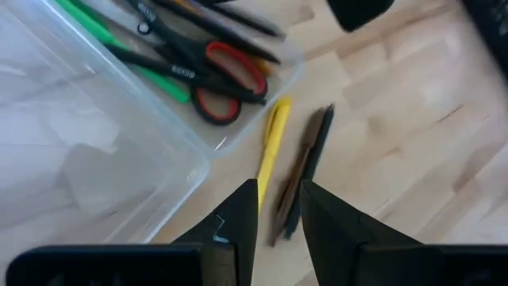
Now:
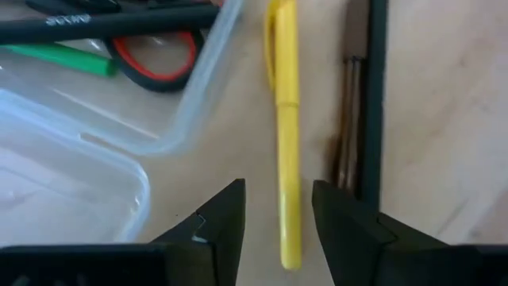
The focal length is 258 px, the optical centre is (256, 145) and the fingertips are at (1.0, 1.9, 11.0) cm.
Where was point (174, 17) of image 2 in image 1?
[235, 92]
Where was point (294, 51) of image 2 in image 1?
[281, 130]
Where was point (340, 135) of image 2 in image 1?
[290, 179]
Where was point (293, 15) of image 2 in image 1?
[286, 112]
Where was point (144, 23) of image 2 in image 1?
[219, 89]
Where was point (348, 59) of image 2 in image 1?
[305, 144]
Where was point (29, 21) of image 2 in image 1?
[160, 62]
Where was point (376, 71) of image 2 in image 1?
[315, 155]
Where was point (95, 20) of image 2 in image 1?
[196, 78]
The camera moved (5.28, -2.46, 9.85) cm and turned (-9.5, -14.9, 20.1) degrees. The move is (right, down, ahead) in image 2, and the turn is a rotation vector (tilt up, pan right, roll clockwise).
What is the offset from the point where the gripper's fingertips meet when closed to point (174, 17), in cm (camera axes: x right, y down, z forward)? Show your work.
Same point in image 1: (235, 92)
Lens distortion: small
With the camera's turn undone = (235, 92) rotated by (9.5, 14.9, -20.1) degrees = (276, 45)
Shift in x = 276 - 174 = 102 px
Pixels from centre = 276 - 256 = 20 px
Depth = (focal length × move right - pixels from centre × move ahead) / shift = (258 × 5.28 - 20 × 9.85) / 102 = (1362.24 - 197) / 102 = 1165.24 / 102 = 11.4 cm
Right of the camera = (x - centre x) × depth / focal length = (174 - 256) × 11.4 / 258 = -3.6 cm
Down from the camera = (y - centre y) × depth / focal length = (17 - 145) × 11.4 / 258 = -5.7 cm
Offset = (right, down, depth) - fingertips = (-3.6, -5.7, 11.4) - (1.0, 1.9, 11.0) = (-4.6, -7.6, 0.4) cm
Would the fingertips close on that exact spot? no
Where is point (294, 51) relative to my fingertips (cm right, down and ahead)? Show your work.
Same point in image 1: (281, 130)
Lens distortion: small
With the camera's turn undone = (281, 130) rotated by (9.5, 14.9, -20.1) degrees = (337, 64)
Shift in x = 337 - 294 = 43 px
Pixels from centre = 337 - 256 = 81 px
Depth = (focal length × move right - pixels from centre × move ahead) / shift = (258 × 5.28 - 81 × 9.85) / 43 = (1362.24 - 797.85) / 43 = 564.39 / 43 = 13.1 cm
Right of the camera = (x - centre x) × depth / focal length = (294 - 256) × 13.1 / 258 = 1.9 cm
Down from the camera = (y - centre y) × depth / focal length = (51 - 145) × 13.1 / 258 = -4.8 cm
Offset = (right, down, depth) - fingertips = (1.9, -4.8, 13.1) - (1.0, 1.9, 11.0) = (0.9, -6.7, 2.1) cm
Would the fingertips close on that exact spot? no
